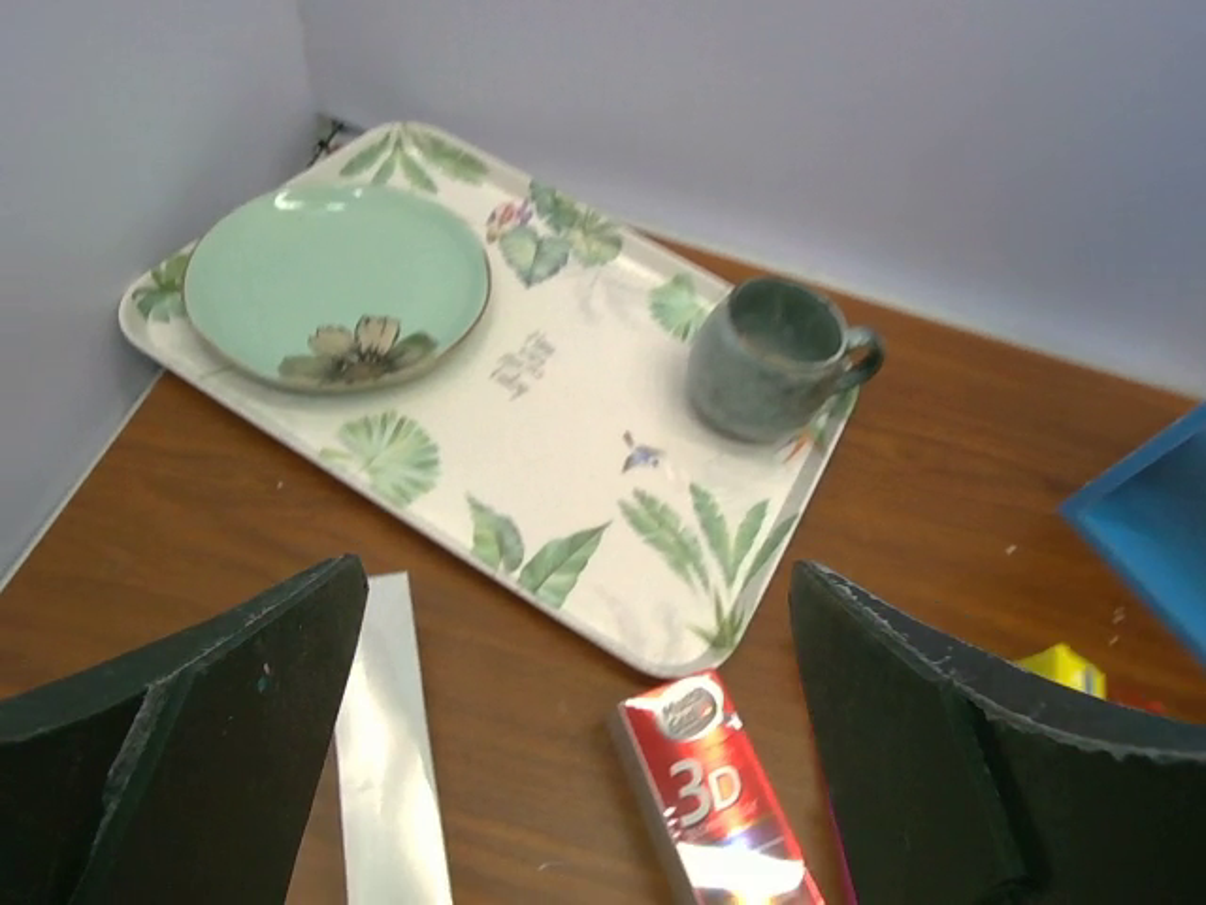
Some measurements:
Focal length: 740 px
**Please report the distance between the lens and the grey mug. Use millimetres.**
About 459 millimetres.

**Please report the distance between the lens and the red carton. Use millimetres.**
About 340 millimetres.

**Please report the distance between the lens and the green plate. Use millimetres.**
About 505 millimetres.

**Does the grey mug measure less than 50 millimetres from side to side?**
Nope.

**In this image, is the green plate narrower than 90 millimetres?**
Nope.

